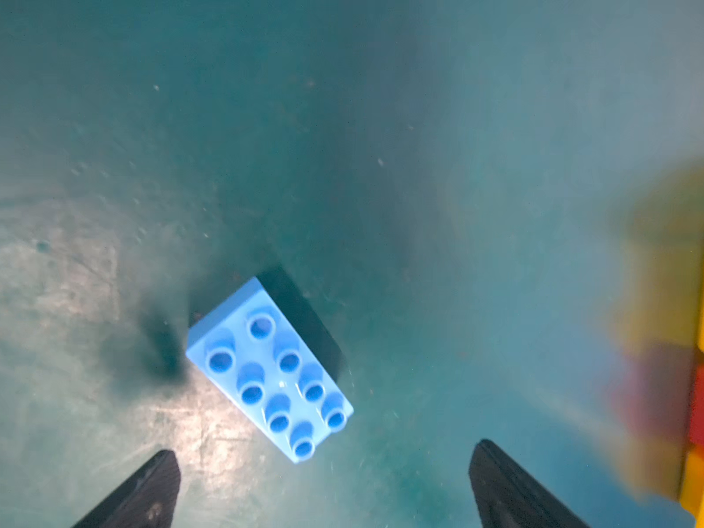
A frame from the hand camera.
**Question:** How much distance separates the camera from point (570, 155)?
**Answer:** About 173 mm.

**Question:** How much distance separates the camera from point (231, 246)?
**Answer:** About 105 mm.

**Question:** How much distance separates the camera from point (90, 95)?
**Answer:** About 80 mm.

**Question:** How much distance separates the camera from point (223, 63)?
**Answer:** About 94 mm.

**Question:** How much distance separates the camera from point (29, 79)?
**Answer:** About 73 mm.

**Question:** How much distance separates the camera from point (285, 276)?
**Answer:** About 116 mm.

